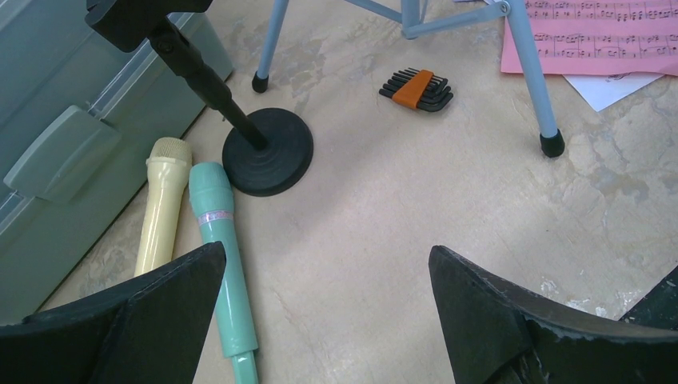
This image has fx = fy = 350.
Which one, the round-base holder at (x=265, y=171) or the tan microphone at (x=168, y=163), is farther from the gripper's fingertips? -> The tan microphone
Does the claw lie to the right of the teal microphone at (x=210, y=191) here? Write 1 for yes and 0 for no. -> 1
